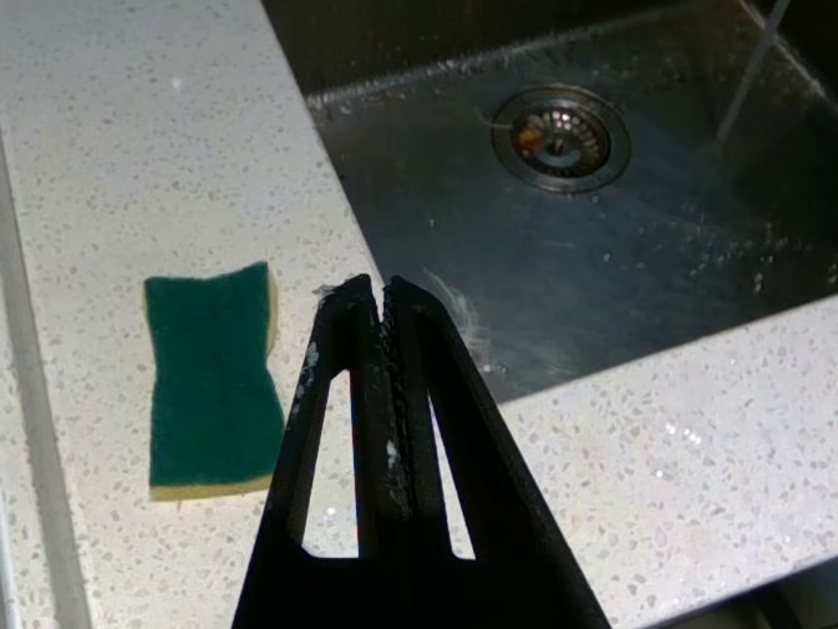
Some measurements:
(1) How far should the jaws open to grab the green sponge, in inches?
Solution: I'd put it at 1.9 in.
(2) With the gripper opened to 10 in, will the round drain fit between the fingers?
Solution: yes
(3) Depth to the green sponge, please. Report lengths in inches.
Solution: 14.0 in.
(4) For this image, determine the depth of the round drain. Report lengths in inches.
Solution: 27.7 in.
